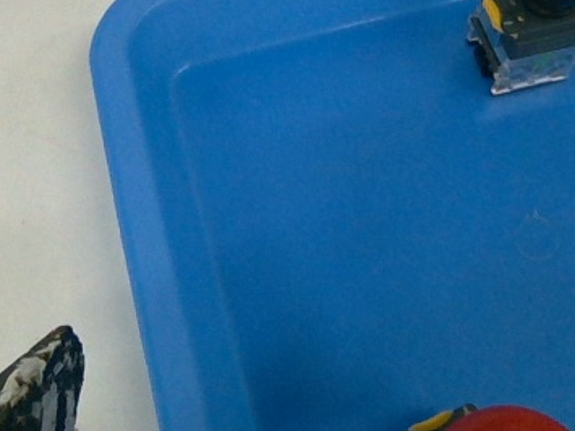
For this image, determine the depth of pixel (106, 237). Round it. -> 23 centimetres
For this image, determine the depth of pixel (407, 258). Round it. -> 22 centimetres
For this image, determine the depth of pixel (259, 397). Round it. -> 21 centimetres
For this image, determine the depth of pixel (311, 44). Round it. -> 26 centimetres
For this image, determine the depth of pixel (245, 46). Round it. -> 26 centimetres
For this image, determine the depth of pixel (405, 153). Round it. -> 24 centimetres
